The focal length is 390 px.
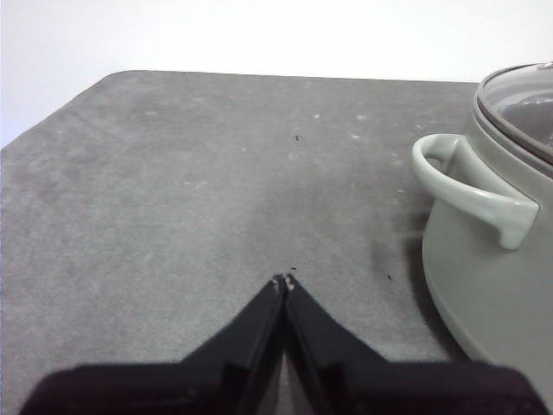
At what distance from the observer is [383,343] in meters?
0.249

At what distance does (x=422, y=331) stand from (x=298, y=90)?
1.658ft

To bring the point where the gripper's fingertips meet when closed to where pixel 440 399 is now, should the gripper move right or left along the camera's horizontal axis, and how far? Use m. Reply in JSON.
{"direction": "right", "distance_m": 0.020}

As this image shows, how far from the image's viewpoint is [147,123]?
1.744 ft

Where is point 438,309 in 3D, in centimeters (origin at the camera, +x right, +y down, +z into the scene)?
(9.7, 6.3, 24.6)

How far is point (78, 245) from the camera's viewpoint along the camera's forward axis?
31.8 cm

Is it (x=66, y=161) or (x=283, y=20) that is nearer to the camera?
(x=66, y=161)

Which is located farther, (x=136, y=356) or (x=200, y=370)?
(x=136, y=356)

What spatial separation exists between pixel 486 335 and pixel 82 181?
1.238 ft

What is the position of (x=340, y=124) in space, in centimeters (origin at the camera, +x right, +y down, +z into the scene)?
(8.1, -11.6, 54.7)

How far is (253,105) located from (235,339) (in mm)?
547

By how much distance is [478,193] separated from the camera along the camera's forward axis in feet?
0.554

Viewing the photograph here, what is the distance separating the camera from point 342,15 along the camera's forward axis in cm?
67.9

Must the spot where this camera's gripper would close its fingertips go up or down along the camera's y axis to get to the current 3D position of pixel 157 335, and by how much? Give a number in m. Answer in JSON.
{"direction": "down", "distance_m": 0.051}

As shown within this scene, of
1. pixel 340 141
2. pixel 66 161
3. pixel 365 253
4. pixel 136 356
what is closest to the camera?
pixel 136 356

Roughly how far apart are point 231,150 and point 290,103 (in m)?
0.188

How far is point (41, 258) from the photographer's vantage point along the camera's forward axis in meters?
0.303

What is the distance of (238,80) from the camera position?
0.705 metres

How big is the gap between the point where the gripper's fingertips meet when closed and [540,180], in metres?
0.121

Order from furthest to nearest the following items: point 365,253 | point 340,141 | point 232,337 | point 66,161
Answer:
point 340,141
point 66,161
point 365,253
point 232,337

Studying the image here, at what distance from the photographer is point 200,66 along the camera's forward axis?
0.730 metres

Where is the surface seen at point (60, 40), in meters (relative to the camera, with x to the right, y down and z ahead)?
(-0.399, -0.301, 0.704)

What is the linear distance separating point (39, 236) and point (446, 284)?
312 millimetres

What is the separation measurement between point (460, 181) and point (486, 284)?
54 millimetres

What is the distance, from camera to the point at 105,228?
0.337m

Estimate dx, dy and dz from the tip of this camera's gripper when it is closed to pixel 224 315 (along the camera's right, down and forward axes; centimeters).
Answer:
(-4.1, 4.2, 14.1)

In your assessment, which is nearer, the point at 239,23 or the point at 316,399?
the point at 316,399
